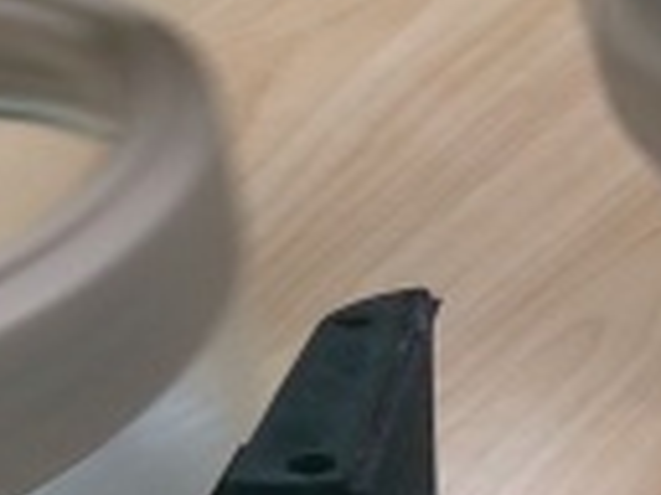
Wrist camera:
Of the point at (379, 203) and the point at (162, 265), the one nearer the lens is the point at (162, 265).
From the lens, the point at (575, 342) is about 8.5 in away.
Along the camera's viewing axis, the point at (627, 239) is 9.6 in out.
